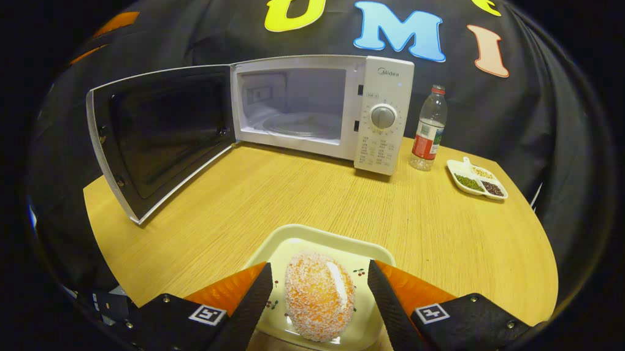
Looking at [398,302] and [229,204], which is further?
[229,204]

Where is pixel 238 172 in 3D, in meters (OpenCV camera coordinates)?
(-0.148, -0.008, 0.370)

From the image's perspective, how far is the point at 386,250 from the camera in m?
0.19

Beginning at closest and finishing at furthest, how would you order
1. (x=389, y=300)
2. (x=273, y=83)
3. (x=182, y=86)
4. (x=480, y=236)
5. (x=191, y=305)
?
(x=191, y=305), (x=389, y=300), (x=480, y=236), (x=182, y=86), (x=273, y=83)

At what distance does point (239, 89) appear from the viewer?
15.90 inches

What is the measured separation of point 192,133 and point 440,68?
2.581 ft

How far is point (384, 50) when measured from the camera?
53.6cm

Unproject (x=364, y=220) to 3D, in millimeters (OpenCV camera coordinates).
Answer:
(73, 72, 265)

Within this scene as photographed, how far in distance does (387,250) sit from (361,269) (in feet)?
0.12

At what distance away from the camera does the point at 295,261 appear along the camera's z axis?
0.483 ft

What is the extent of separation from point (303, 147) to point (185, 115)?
26.0 centimetres

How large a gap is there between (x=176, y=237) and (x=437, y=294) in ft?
0.98

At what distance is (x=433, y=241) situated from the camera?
0.22 metres

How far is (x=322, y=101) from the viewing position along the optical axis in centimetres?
39.3

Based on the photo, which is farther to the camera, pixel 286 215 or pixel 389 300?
pixel 286 215

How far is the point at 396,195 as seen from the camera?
31.8 cm

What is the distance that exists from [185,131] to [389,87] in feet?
1.22

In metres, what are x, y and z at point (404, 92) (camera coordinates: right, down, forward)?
(0.143, -0.151, 0.258)

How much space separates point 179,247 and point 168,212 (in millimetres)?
94

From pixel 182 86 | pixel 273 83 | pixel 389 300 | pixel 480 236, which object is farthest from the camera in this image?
pixel 273 83

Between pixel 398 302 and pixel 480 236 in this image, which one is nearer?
pixel 398 302

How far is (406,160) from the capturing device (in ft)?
1.47

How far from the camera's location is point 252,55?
71.7cm
